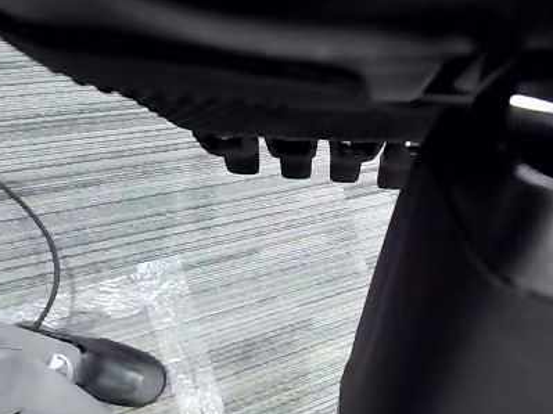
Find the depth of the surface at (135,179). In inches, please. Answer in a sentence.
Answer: The camera is 24.7 inches from the surface at (135,179).
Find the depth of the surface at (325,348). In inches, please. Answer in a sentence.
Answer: The camera is 24.9 inches from the surface at (325,348).
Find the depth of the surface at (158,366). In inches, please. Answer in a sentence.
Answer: The camera is 22.6 inches from the surface at (158,366).
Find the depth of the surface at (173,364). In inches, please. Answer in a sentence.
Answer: The camera is 23.1 inches from the surface at (173,364).
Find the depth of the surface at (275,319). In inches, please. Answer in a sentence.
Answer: The camera is 24.7 inches from the surface at (275,319).
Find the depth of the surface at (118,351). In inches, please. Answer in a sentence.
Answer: The camera is 22.2 inches from the surface at (118,351).
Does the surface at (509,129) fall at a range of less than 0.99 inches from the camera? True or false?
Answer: False
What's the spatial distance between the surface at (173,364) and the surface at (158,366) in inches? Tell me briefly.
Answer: Roughly 0.8 inches in a straight line.
